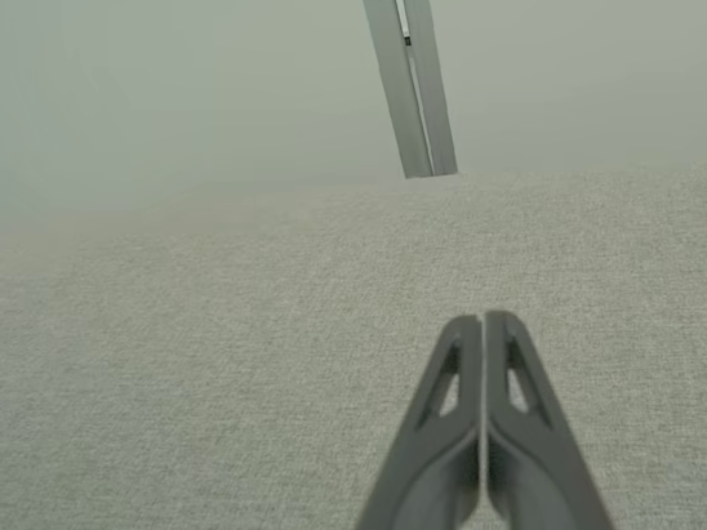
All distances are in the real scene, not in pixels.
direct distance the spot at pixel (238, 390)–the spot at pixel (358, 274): 10.2 centimeters
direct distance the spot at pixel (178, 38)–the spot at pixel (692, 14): 62.7 centimeters
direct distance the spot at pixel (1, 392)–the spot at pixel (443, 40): 59.8 centimeters
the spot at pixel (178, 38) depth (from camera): 86.7 centimeters
